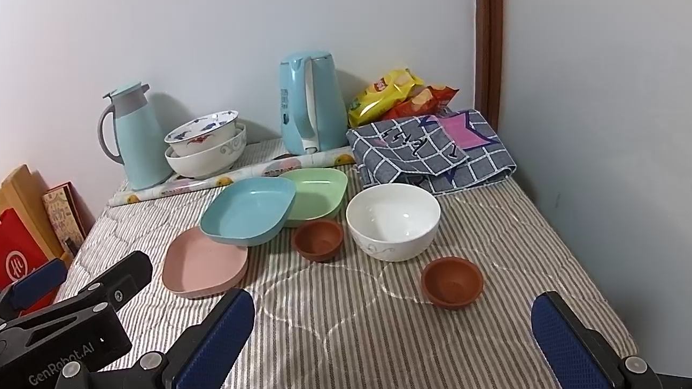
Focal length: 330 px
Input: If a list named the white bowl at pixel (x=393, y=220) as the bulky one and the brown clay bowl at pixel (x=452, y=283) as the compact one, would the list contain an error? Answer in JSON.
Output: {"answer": "no"}
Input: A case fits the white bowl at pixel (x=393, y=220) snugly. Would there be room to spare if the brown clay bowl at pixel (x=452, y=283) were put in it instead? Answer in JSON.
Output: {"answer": "yes"}
